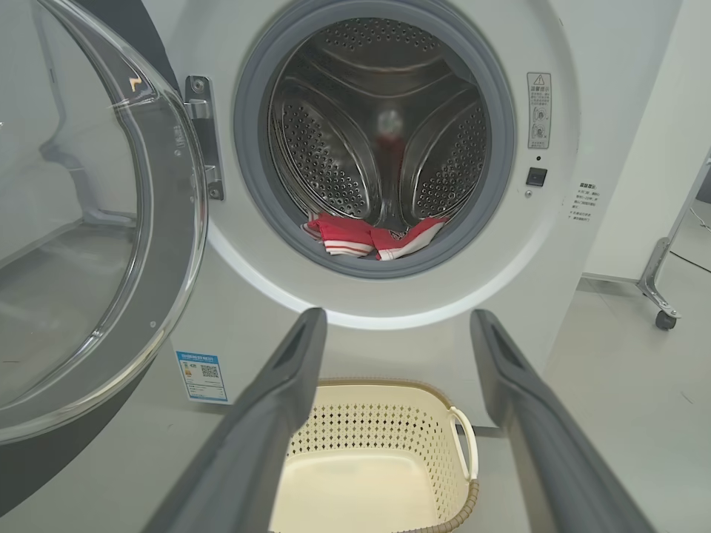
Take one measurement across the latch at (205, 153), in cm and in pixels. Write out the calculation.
True size ≈ 13.6 cm
Edge pixels: (195, 76), (211, 198)
Size in pixels = sqrt((211 - 195)^2 + (198 - 76)^2) = 123 px
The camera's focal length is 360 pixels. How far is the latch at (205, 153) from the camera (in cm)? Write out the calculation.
Depth = focal length * true size / size in pixels = 360 * 13.6 / 123 = 39.8 cm
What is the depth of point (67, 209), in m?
0.266
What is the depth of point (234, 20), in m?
0.368
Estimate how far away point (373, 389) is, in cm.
54.5
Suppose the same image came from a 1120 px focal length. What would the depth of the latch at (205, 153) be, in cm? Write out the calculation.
Depth = focal length * true size / size in pixels = 1120 * 13.6 / 123 = 123.8 cm
